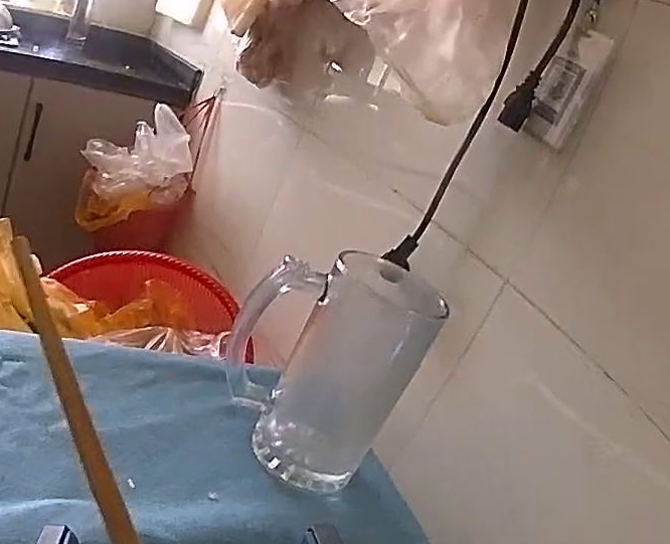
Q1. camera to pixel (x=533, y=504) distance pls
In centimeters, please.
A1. Around 47.8 centimeters.

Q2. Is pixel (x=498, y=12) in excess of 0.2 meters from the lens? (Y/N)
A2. Y

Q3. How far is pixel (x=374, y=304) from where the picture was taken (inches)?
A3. Approximately 14.5 inches.

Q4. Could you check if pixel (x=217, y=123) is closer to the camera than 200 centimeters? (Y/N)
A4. Y

